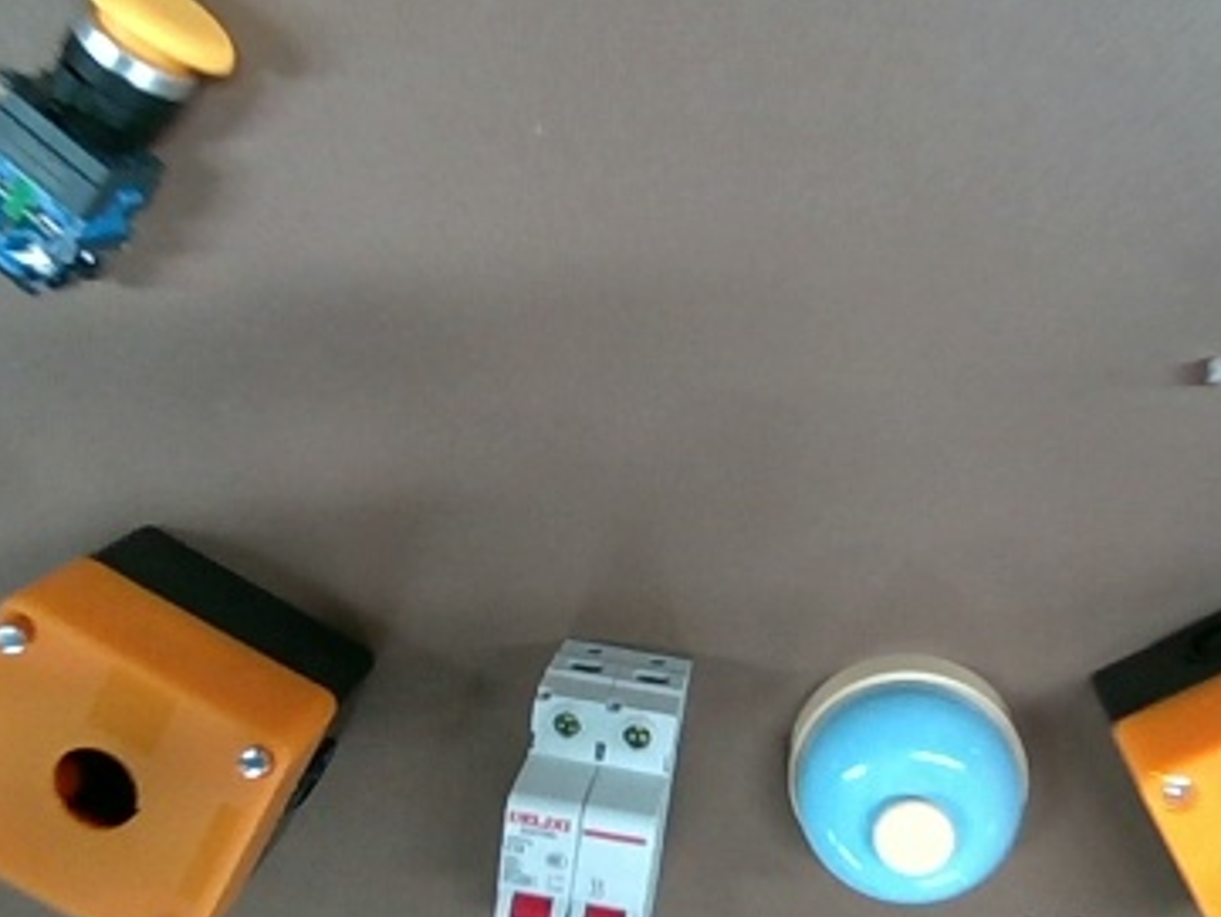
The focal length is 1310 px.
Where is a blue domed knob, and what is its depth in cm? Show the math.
Pixel: (908, 756)
Opposite edges: (909, 658), (909, 901)
Apparent size = 901 - 658 = 243 px
Real size ≈ 6.2 cm
Depth = focal length × real size / apparent size = 1310 × 6.2 / 243 = 33.4 cm
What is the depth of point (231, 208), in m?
0.341
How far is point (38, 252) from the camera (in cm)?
32.3
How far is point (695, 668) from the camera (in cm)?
36.1
